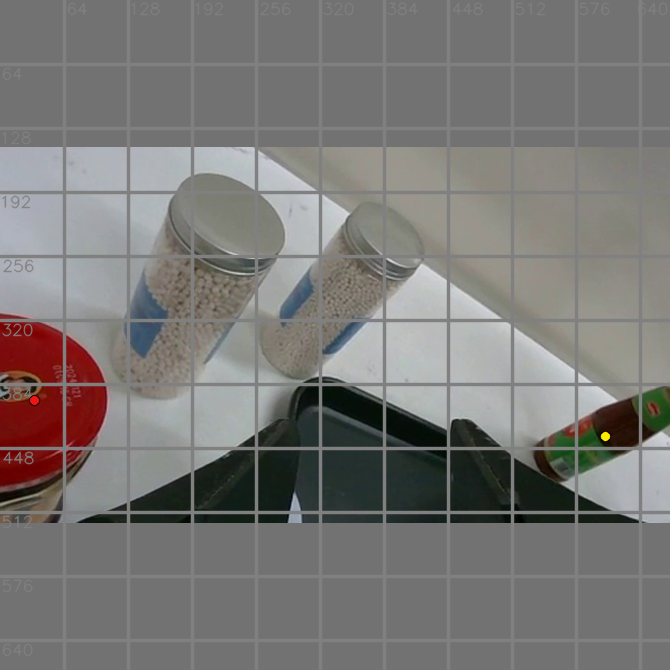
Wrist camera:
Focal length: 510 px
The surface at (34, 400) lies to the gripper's left.
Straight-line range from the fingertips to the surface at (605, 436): 432mm.
